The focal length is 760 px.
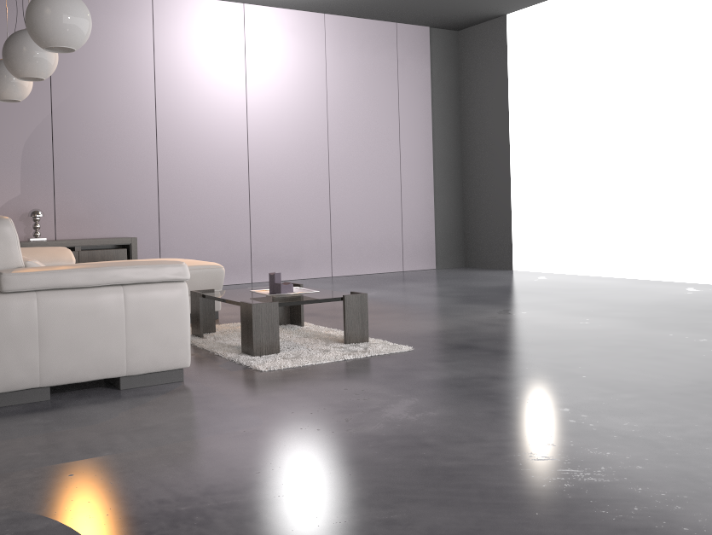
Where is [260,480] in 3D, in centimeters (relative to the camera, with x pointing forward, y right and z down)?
(211, -26, 58)

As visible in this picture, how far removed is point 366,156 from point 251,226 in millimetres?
1688

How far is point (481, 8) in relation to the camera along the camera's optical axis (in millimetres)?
8424

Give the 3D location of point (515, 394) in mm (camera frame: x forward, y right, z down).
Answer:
(3016, 623, 495)

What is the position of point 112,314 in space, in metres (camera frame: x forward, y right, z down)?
(3.16, -1.02, 0.20)

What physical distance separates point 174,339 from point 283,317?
1641 mm

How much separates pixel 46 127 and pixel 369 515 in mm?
6133

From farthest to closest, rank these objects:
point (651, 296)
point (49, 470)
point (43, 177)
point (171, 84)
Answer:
1. point (171, 84)
2. point (43, 177)
3. point (651, 296)
4. point (49, 470)

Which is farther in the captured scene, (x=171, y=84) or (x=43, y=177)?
(x=171, y=84)

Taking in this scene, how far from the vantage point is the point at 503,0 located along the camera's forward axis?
8.14 metres

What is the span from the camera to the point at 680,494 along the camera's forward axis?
6.44 ft

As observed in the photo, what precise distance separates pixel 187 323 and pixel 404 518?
69.4 inches

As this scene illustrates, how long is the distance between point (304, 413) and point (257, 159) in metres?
5.60

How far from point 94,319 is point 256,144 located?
204 inches

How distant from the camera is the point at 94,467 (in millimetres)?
2246

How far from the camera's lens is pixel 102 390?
3234 mm

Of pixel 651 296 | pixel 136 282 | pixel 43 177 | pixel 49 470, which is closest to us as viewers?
pixel 49 470

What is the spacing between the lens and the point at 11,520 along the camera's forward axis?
1.87 m

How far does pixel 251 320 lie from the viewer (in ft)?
12.6

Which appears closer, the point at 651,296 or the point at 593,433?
the point at 593,433

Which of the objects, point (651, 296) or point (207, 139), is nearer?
point (651, 296)

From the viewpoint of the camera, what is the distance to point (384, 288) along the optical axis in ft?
23.6

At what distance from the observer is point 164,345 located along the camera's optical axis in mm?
3286
